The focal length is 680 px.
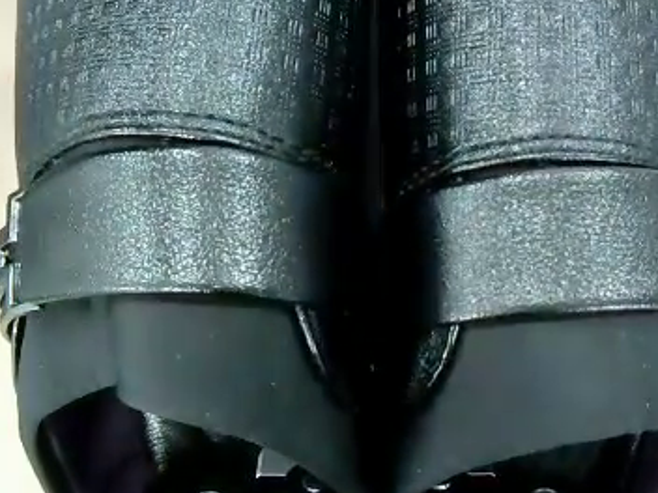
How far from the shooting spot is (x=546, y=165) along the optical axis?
10.4 centimetres

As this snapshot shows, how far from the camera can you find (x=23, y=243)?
117 mm

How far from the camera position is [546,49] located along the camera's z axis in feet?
0.344

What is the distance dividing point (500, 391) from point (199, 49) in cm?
7.4

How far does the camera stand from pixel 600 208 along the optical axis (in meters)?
0.099

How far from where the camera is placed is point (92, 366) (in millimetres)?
108

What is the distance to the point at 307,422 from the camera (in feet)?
0.355

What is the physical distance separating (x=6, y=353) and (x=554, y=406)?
308 mm

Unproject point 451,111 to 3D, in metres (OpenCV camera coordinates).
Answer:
(0.021, -0.023, 0.112)

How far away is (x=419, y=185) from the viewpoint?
116 mm

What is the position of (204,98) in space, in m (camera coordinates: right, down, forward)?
(-0.021, -0.024, 0.109)

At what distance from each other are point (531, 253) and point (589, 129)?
23 mm

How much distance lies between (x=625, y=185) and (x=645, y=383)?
32 millimetres

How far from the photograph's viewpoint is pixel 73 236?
0.356ft

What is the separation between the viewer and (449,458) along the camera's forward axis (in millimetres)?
103

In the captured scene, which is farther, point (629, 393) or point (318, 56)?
point (318, 56)

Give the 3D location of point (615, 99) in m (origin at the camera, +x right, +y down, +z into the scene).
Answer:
(0.048, -0.024, 0.103)

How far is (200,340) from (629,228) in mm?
69

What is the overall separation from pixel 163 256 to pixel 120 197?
0.50 inches
